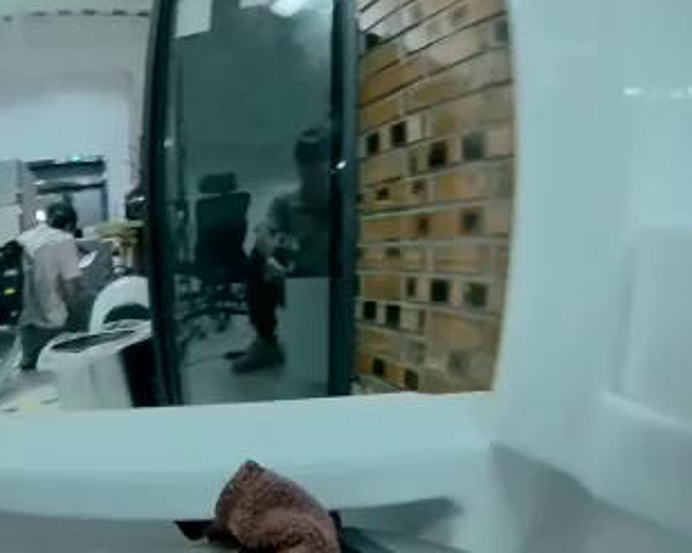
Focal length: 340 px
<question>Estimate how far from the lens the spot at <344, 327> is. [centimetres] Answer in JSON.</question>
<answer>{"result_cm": 55.5}</answer>
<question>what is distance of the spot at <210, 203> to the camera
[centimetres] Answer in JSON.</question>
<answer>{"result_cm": 58.4}</answer>
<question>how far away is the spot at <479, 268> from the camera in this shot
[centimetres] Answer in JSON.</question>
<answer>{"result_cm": 54.5}</answer>
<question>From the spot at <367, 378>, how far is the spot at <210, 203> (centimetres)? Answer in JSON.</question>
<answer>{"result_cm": 50.8}</answer>
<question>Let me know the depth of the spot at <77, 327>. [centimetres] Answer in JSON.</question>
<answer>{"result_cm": 150.2}</answer>
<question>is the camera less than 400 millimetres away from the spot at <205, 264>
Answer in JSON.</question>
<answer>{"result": false}</answer>
